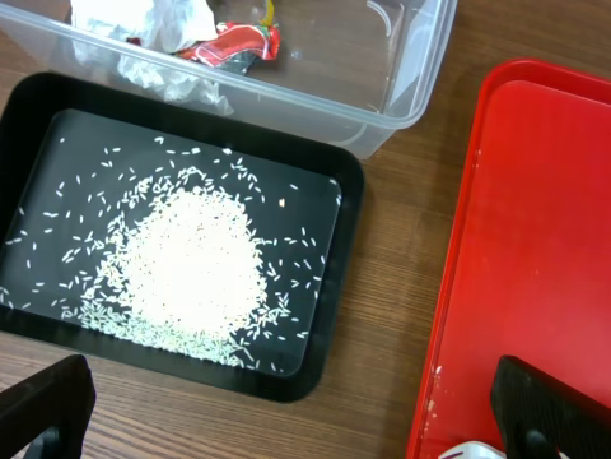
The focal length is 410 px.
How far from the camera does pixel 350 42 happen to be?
37.7 cm

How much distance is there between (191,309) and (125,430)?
0.329 feet

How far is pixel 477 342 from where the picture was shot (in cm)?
33.6

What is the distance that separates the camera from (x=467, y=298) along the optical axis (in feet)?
1.12

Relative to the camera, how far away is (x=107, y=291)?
0.32m

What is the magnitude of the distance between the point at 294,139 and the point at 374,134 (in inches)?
2.58

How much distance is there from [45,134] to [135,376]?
8.29 inches

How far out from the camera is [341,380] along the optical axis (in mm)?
322

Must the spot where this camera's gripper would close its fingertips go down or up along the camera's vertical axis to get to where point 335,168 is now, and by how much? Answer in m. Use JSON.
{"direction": "up", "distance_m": 0.083}

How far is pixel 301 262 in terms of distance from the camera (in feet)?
1.09

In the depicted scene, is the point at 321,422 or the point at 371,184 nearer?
the point at 321,422

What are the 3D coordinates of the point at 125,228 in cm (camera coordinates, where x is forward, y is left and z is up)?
(32.6, 14.4, 0.0)

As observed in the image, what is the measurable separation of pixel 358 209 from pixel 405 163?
7.3 centimetres

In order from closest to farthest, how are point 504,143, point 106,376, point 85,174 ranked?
point 106,376
point 85,174
point 504,143

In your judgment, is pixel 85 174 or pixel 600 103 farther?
pixel 600 103

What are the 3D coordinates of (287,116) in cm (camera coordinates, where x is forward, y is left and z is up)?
(28.8, 1.3, 7.8)

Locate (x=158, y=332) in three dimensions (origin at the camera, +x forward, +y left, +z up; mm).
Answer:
(314, 113, -79)

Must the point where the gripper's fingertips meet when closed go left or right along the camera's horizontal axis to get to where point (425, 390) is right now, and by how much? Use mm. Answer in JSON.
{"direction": "right", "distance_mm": 96}

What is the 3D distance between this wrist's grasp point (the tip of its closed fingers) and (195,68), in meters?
0.22

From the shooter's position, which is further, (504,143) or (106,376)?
(504,143)

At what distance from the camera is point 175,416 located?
0.31 m

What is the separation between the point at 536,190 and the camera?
0.36 m

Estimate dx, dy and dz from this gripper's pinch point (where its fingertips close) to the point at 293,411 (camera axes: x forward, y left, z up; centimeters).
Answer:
(22.0, 0.6, -10.5)

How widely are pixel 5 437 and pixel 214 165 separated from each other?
0.949 feet

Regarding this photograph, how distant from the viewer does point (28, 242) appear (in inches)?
12.58

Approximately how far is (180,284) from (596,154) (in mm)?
382

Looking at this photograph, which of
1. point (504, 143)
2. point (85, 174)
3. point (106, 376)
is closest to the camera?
point (106, 376)
